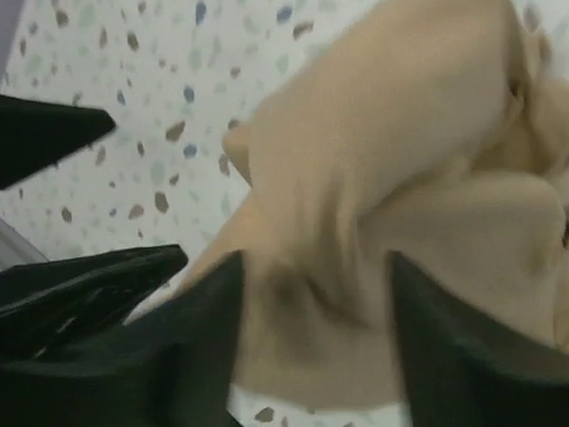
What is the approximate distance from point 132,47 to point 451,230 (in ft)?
1.292

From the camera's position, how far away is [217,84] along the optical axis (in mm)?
436

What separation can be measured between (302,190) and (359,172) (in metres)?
0.023

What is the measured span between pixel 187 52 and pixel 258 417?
32.6cm

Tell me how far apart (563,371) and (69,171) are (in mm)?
545

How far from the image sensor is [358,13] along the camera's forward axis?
366 mm

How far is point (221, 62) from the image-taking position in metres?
0.433

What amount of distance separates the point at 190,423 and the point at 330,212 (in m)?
0.097

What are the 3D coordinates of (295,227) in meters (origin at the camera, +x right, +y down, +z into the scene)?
(0.004, 0.005, 0.188)

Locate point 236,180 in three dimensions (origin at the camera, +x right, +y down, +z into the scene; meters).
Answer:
(-0.040, -0.029, 0.426)

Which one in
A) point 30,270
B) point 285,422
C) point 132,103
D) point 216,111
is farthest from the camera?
point 132,103

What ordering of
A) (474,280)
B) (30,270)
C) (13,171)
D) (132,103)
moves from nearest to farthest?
(30,270) → (474,280) → (13,171) → (132,103)

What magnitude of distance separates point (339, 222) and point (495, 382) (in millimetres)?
114

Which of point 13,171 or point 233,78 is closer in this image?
point 13,171

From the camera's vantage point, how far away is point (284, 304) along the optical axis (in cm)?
19.2

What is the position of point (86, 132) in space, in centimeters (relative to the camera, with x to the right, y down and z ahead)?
(-10.0, -4.1, 25.5)

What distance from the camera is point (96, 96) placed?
51.5 centimetres

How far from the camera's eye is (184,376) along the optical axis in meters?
0.104

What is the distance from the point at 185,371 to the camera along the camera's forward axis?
10.5 cm

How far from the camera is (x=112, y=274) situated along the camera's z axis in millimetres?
189

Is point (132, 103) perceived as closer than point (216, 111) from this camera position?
No

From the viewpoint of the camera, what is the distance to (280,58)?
40.3 centimetres

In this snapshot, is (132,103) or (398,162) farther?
(132,103)
